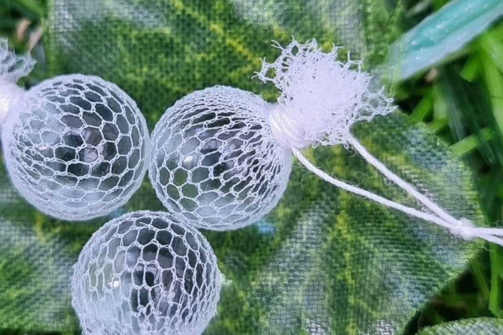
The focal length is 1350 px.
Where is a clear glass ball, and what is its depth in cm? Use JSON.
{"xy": [145, 284], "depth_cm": 11.2}
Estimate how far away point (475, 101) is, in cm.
12.8
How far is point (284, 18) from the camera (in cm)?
12.2
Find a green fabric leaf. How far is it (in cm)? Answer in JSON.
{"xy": [177, 48], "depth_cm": 12.3}
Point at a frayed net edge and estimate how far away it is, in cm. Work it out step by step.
Pixel: (320, 102)
Edge pixels: (263, 58), (384, 115)
Size in the image = √((384 − 263)² + (115 − 58)²) = 134 px
True size ≈ 1.1 cm
Depth = focal length × true size ÷ size in the image = 1350 × 1.1 ÷ 134 = 11.1 cm
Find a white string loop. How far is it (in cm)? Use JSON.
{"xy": [441, 219], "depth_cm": 11.9}
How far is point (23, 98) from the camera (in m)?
0.118
